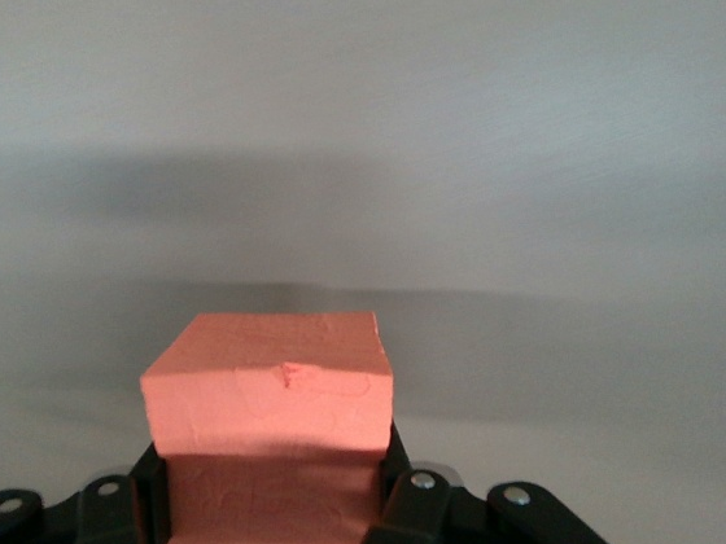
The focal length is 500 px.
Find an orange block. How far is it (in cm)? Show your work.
Position in the image: (269, 407)
Edges: (152, 435), (389, 435)
Apparent size = 389 - 152 = 237 px
Physical size: about 6.1 cm
Depth = focal length * physical size / apparent size = 500 * 6.1 / 237 = 12.9 cm
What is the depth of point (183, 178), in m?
0.23
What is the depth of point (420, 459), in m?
0.25
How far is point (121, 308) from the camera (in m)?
0.25
